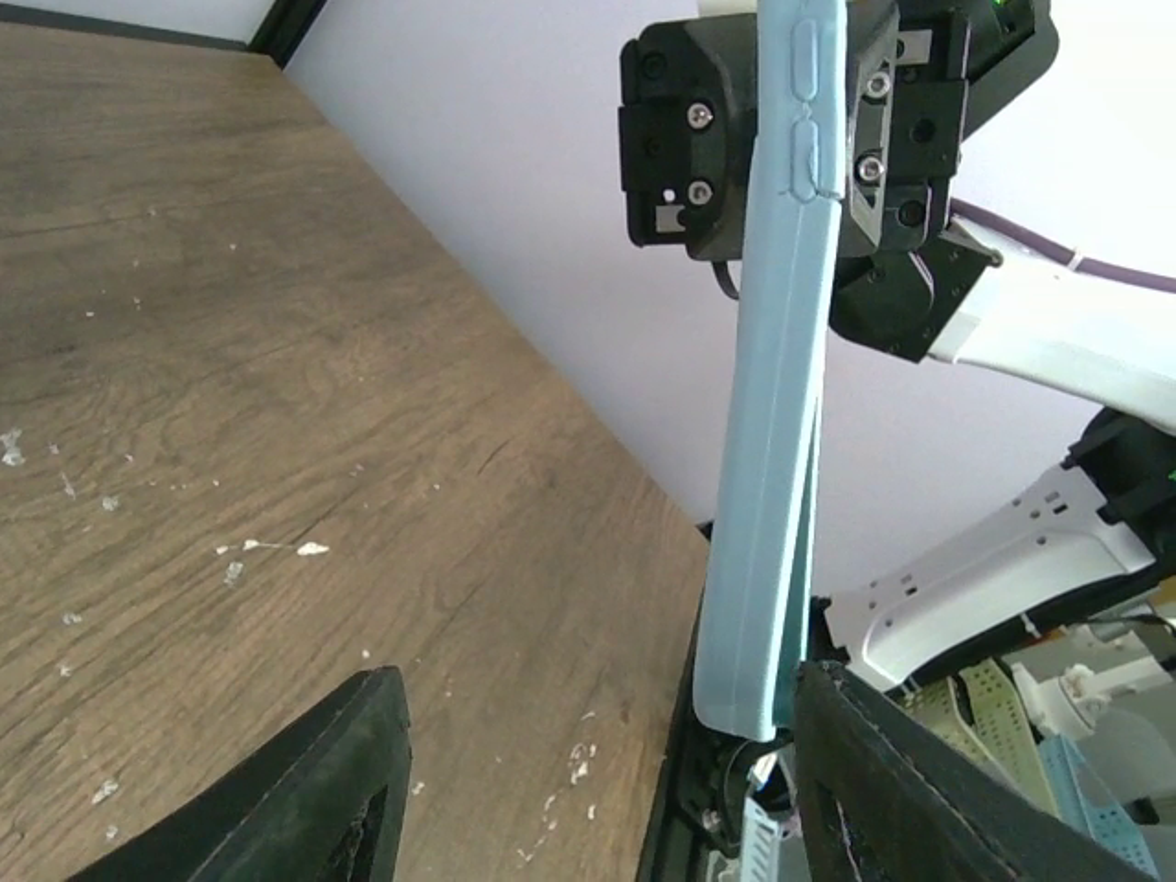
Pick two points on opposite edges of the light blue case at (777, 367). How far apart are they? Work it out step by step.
Physical size: about 1.2 cm
Opposite edges: (735, 364), (823, 372)
Size in pixels = sqrt((823 - 735)^2 + (372 - 364)^2) = 88 px
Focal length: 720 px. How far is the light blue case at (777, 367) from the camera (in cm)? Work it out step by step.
Distance from the camera = focal length * physical size / size in pixels = 720 * 1.2 / 88 = 9.8 cm
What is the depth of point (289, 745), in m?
0.069
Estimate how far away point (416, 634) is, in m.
0.442
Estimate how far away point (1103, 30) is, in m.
0.595
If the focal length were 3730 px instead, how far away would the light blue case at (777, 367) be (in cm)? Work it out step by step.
Distance from the camera = focal length * physical size / size in pixels = 3730 * 1.2 / 88 = 50.9 cm
